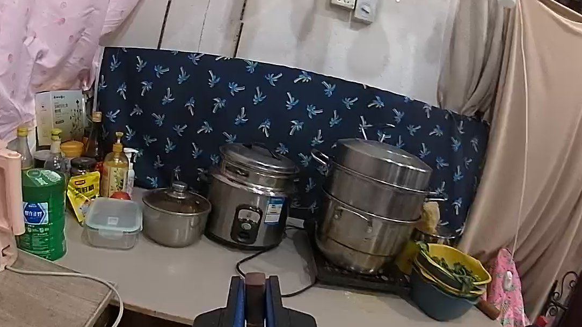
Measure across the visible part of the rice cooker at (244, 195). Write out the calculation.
True size ≈ 22.2 cm
Edge pixels: (210, 188), (289, 204)
Apparent size = √((289 - 210)² + (204 - 188)²) = 81 px
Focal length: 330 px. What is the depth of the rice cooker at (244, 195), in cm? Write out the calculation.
Depth = focal length · true size / apparent size = 330 · 22.2 / 81 = 90.4 cm
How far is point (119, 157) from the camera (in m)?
0.958
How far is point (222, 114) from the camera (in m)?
1.070
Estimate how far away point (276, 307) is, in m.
0.102
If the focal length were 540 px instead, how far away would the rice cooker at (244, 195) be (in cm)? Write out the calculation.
Depth = focal length · true size / apparent size = 540 · 22.2 / 81 = 148.0 cm
